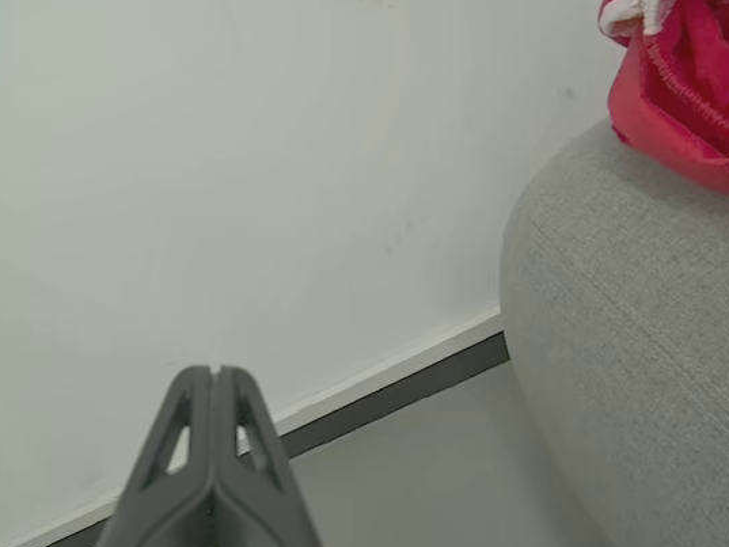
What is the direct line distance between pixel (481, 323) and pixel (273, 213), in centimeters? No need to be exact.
Measured point to point, pixel (481, 323) and pixel (273, 213) are 27 centimeters apart.
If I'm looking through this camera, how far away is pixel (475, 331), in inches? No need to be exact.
Seen from the camera, pixel (475, 331) lies at a depth of 31 inches.
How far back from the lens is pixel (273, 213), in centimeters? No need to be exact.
Relative to the camera, pixel (273, 213) sits at a depth of 68 centimeters.
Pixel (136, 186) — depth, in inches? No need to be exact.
The z-distance from the camera to pixel (136, 186) is 25 inches.
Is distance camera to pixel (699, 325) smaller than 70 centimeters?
yes
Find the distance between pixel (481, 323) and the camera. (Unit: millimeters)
Measured from the camera, pixel (481, 323) is 780 millimeters away.
